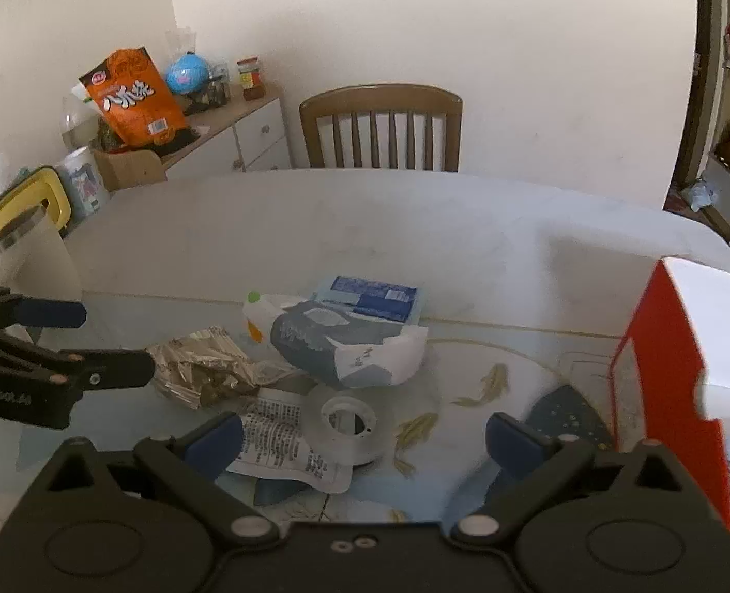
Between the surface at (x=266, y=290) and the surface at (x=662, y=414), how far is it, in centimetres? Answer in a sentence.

I get 30.8 centimetres.

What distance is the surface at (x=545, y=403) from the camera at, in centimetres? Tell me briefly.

Somewhere near 22.1 centimetres.

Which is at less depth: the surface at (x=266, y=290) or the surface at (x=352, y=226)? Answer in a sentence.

The surface at (x=266, y=290) is the nearer one.

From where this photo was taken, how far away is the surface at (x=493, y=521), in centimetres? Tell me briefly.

About 5.5 centimetres.

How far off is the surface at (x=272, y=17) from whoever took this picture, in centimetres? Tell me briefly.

Depth: 82.3 centimetres.

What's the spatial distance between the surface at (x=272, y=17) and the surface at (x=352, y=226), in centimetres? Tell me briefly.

Estimated: 83.8 centimetres.

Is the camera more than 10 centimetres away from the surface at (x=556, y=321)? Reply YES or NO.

YES

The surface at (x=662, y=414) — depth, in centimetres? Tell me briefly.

About 14.0 centimetres from the camera.

